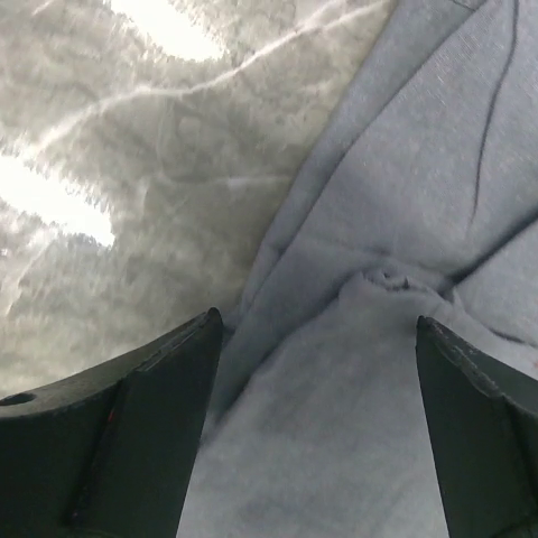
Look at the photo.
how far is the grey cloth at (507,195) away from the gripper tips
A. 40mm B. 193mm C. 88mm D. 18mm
C.
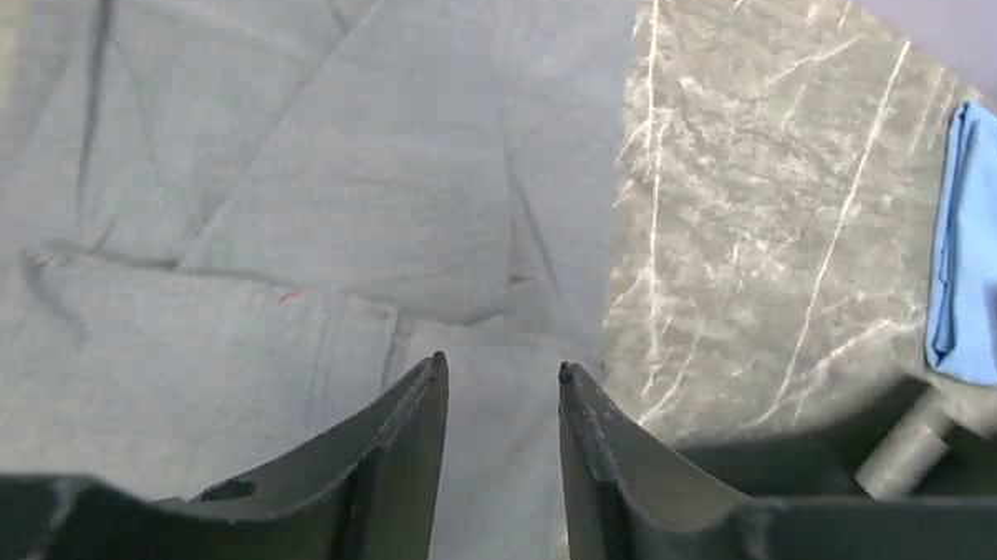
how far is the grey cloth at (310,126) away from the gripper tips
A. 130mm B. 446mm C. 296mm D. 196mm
D.
